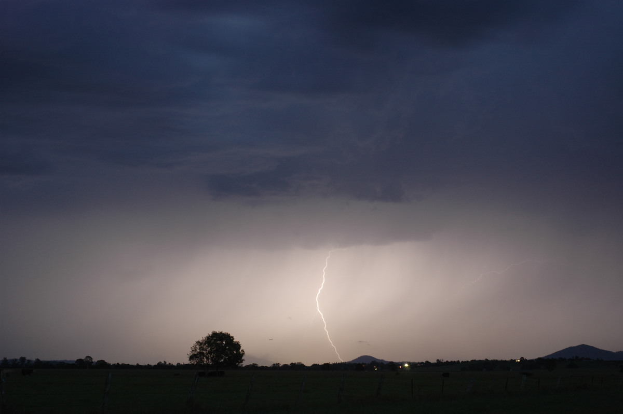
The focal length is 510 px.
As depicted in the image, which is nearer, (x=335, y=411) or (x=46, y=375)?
(x=335, y=411)

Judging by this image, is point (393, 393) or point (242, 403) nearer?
point (242, 403)

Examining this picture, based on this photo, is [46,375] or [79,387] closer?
[79,387]

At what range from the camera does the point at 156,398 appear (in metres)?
31.7

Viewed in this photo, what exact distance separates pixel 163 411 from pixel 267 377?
59557 mm

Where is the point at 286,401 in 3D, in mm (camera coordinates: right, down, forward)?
(-1556, 12050, 31656)

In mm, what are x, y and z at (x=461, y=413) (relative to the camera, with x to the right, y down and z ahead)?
(6443, 8878, 22031)

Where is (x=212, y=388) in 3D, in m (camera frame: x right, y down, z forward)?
(-8.70, 16.00, 45.03)

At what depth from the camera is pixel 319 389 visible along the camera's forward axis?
4716 centimetres

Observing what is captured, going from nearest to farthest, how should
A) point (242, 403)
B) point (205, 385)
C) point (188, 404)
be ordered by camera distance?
point (188, 404)
point (242, 403)
point (205, 385)

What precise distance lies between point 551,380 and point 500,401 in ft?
167

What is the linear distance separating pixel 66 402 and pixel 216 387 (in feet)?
66.0

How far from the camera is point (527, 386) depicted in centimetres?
4928

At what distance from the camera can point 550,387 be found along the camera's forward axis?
42.3 meters

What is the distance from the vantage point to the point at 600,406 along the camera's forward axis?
25.5 metres

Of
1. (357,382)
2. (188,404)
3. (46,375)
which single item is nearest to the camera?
(188,404)

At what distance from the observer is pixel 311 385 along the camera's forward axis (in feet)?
185

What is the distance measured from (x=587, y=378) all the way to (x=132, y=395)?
212ft

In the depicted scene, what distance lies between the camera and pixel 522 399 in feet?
97.4

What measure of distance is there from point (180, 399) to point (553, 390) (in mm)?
26015

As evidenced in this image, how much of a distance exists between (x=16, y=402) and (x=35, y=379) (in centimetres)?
3573

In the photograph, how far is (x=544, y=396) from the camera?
32375 millimetres

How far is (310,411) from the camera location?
21906mm
